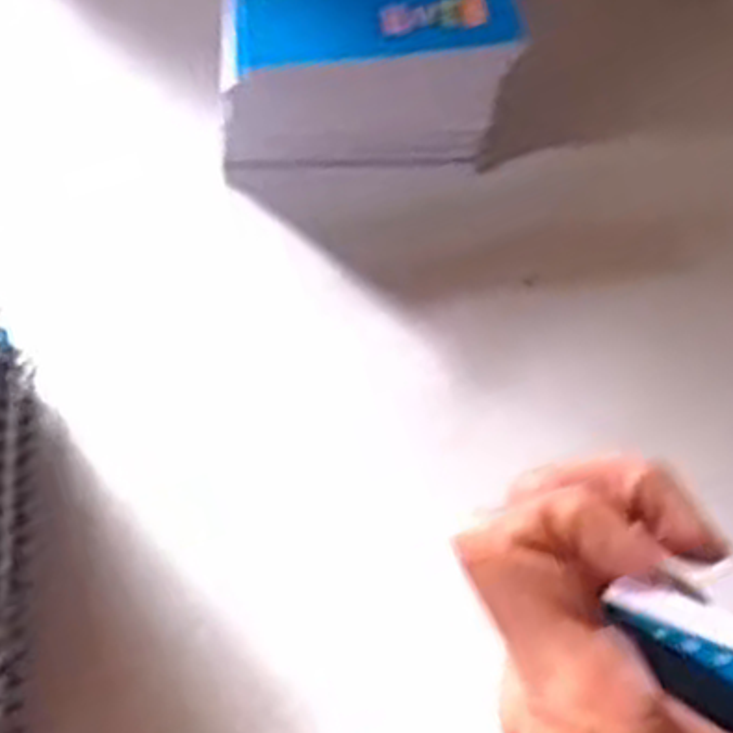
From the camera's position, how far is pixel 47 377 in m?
0.421

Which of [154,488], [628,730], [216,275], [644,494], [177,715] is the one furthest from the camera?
[216,275]

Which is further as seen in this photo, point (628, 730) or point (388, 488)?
point (388, 488)

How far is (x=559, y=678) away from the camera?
0.955 feet

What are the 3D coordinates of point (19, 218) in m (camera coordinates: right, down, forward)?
(-0.108, -0.046, 0.456)

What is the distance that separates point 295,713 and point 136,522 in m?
0.069

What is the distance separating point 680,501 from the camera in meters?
0.319

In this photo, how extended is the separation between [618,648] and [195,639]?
0.416 ft

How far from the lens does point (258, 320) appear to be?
43.6cm

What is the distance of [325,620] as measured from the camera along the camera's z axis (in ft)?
1.247

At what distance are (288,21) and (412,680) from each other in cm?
18.9

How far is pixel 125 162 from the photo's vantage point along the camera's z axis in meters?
0.473

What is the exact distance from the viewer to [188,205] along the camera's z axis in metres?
0.461

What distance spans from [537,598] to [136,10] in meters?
0.305

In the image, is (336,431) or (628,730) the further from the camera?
(336,431)

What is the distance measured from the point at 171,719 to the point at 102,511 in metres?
0.062

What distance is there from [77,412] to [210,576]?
6.4 cm

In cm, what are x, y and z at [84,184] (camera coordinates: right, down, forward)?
(-9.0, -5.8, 46.6)

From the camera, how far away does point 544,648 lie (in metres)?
0.292

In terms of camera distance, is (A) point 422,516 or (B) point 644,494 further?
(A) point 422,516

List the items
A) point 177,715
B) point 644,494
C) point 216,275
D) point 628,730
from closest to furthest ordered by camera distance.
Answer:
point 628,730, point 644,494, point 177,715, point 216,275

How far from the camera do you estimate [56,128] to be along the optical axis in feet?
1.582

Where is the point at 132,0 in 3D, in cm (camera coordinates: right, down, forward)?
(-8.4, -13.1, 52.0)
